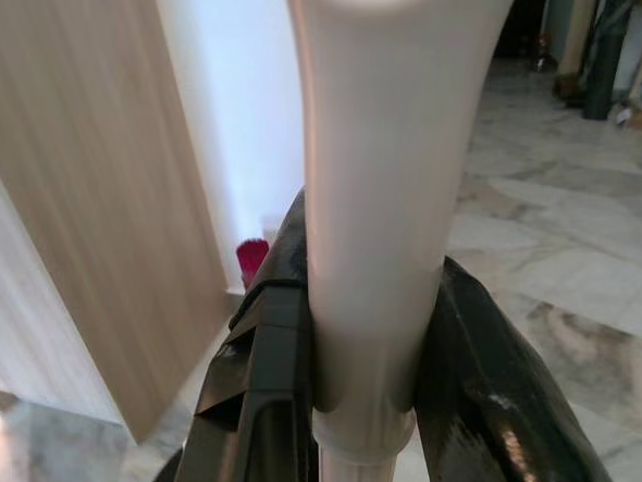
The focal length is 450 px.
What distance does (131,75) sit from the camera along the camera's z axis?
827mm

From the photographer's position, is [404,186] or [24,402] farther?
[24,402]

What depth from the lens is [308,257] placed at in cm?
6.7

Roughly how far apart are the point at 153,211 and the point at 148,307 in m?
0.20

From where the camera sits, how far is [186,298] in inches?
40.60

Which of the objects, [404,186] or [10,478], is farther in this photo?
[10,478]

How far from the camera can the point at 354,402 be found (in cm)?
7.9

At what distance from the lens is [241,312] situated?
7.2 cm

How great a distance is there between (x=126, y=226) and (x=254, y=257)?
26.6 cm

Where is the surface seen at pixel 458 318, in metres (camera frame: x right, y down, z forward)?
(0.020, 0.011, 0.063)

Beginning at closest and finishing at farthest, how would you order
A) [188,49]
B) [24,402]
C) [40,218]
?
[40,218] < [188,49] < [24,402]

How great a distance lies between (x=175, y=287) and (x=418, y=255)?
995mm

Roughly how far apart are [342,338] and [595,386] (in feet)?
3.67

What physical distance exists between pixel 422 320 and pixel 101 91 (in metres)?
0.86

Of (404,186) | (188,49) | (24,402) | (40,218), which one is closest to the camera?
(404,186)

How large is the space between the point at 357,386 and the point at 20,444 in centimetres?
117.1

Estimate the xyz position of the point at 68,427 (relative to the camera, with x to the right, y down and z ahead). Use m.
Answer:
(-0.557, 0.410, 0.985)

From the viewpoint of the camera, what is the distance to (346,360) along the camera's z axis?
0.07 metres

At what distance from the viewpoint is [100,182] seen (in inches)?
31.00

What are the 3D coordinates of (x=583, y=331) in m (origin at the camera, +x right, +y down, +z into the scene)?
(0.668, 0.230, 1.105)

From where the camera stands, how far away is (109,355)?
32.69 inches

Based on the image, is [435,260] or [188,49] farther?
[188,49]

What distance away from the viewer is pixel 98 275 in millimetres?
795
